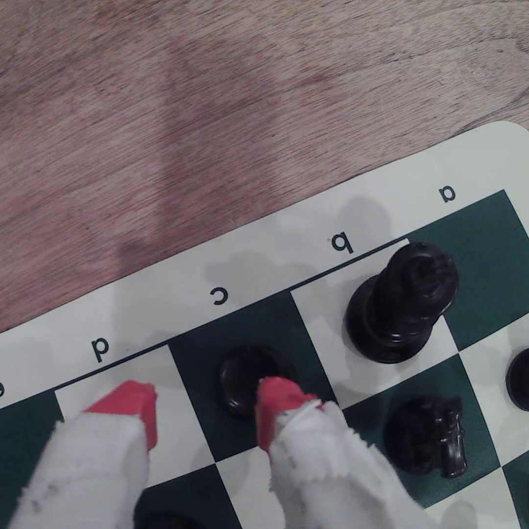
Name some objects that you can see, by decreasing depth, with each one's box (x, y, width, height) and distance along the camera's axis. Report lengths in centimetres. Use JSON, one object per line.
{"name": "black chess piece", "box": [216, 345, 81, 72], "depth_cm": 15.7}
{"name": "black chess piece", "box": [384, 396, 83, 83], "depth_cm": 12.9}
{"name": "black chess piece", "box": [346, 242, 112, 121], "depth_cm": 12.4}

